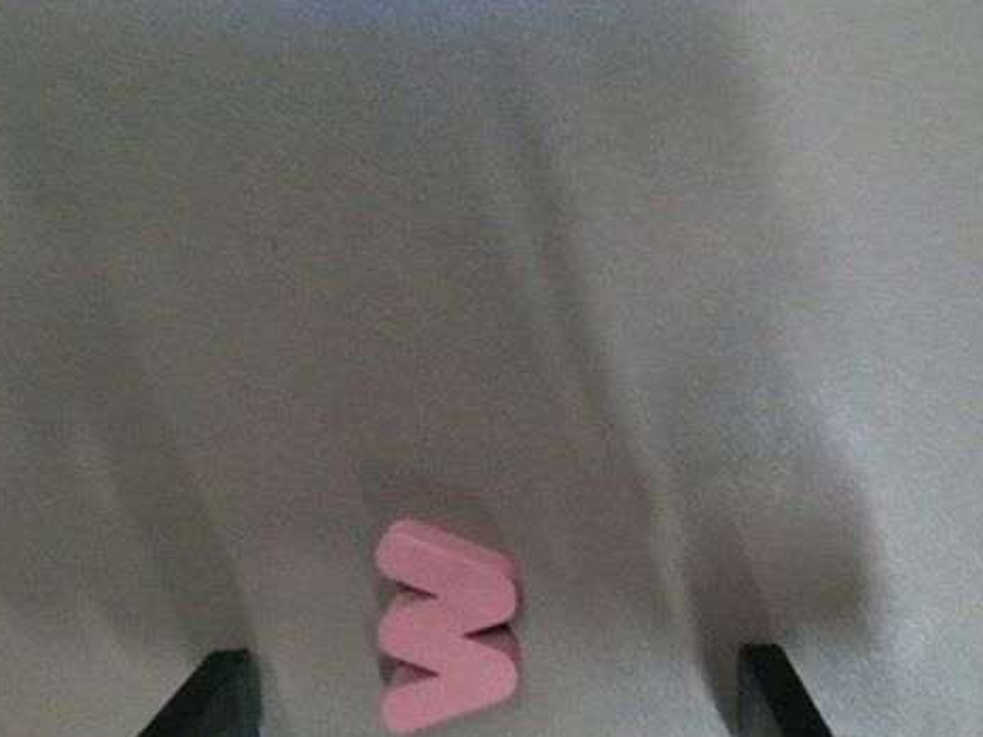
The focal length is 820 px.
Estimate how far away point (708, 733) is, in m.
0.147
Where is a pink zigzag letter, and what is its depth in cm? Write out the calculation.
Pixel: (460, 661)
Edges: (445, 533), (453, 717)
Span in pixels = √((453 - 445)² + (717 - 533)²) = 184 px
Actual span ≈ 3.2 cm
Distance = focal length · actual span / span in pixels = 820 · 3.2 / 184 = 14.3 cm
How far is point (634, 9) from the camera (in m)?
0.133
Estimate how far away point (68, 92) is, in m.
0.138
